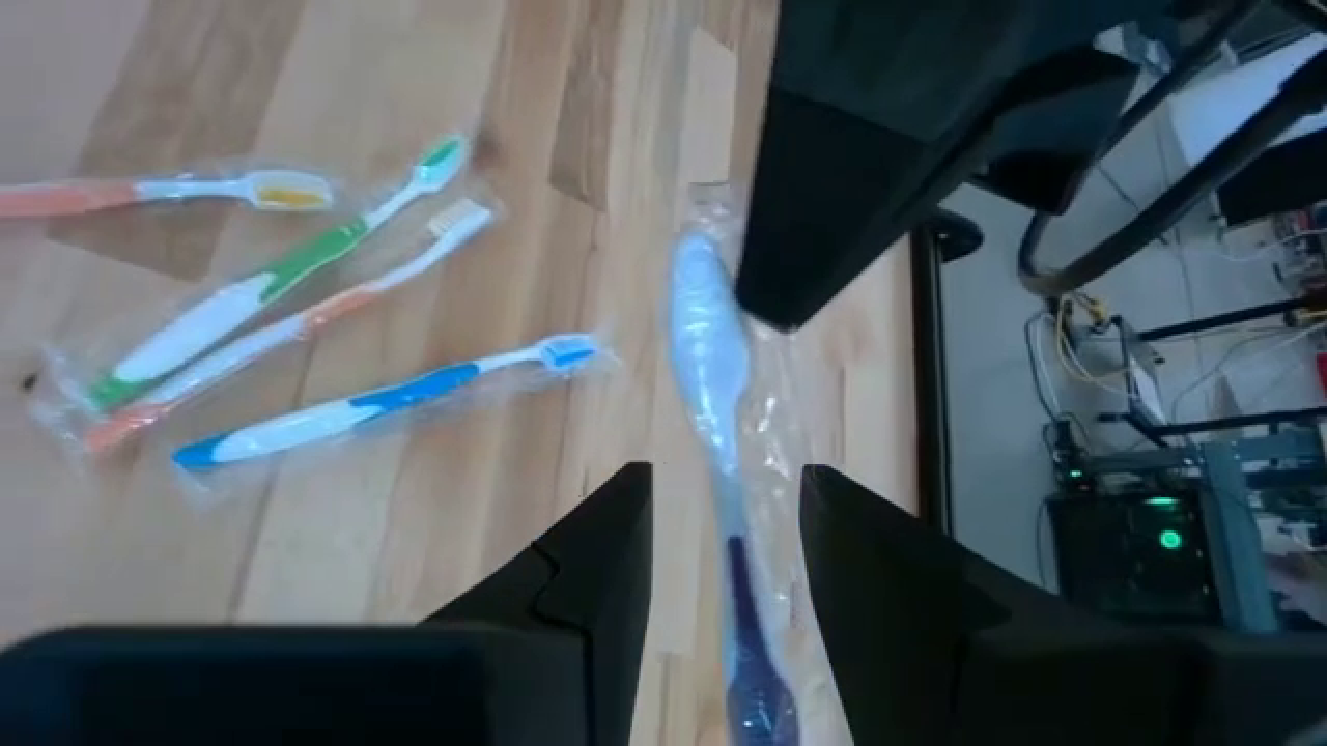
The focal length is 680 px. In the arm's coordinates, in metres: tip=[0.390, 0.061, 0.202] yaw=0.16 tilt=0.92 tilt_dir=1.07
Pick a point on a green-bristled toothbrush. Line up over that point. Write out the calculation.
Green-bristled toothbrush: pixel (245, 297)
Where the gripper would land: (352, 554)
Gap right in the image ≈ -0.056 m
Gap up in the image ≈ 0.094 m
Image right, in the arm's axes = (cos(yaw), sin(yaw)) = (cos(0.16), sin(0.16)) = (0.987, 0.159)
Image up, in the arm's axes = (-sin(yaw), cos(yaw)) = (-0.159, 0.987)
Move = gap right × image right + gap up × image up = -0.056 × (0.987, 0.159) + 0.094 × (-0.159, 0.987) = (-0.070, 0.084) m
Target = tip + move = (0.390, 0.061) + (-0.070, 0.084) = (0.320, 0.145) m
Length of the move = √((-0.070)² + 0.084²) = 0.109 m
Lined up to begin with (within 0.02 m)? 0.109 ≥ 0.02, so no
